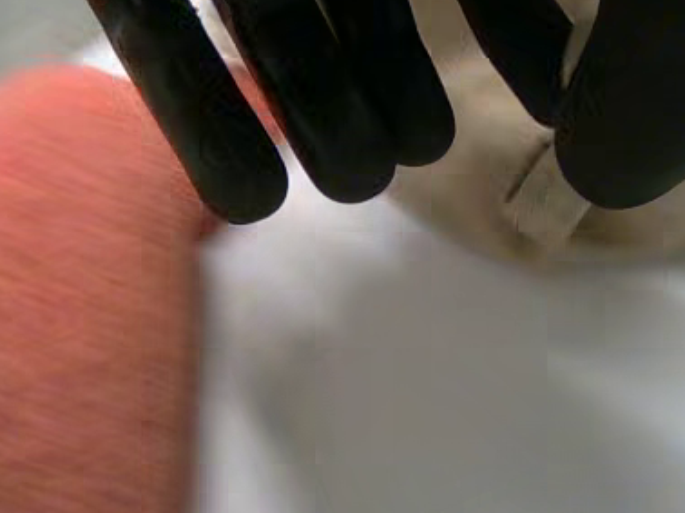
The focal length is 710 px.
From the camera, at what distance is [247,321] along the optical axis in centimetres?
17.4

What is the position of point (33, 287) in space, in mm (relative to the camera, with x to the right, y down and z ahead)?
(-60, 6, 149)

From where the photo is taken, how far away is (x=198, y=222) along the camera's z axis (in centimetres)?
20.4

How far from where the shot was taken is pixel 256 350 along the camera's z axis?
6.55 inches

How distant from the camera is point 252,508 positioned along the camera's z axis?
138mm

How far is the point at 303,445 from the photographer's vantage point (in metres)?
0.14

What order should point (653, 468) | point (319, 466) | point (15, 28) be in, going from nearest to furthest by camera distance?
point (653, 468) < point (319, 466) < point (15, 28)

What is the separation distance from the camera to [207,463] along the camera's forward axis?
0.493 feet

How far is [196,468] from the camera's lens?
0.486ft

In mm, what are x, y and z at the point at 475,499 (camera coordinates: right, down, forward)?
(22, 40, 119)

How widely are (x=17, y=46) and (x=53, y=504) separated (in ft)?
1.85

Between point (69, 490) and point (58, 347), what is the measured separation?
0.094 ft

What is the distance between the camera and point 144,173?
0.637ft

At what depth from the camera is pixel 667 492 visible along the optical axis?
0.342ft

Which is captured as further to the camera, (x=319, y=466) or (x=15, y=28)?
(x=15, y=28)

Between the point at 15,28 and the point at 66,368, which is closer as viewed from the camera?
the point at 66,368

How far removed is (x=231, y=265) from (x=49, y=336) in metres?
0.06

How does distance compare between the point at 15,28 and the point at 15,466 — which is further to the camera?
the point at 15,28

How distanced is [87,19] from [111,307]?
1.744 ft

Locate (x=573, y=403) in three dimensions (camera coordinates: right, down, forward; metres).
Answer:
(0.040, 0.026, 0.122)

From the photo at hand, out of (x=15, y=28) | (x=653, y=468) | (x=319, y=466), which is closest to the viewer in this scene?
(x=653, y=468)
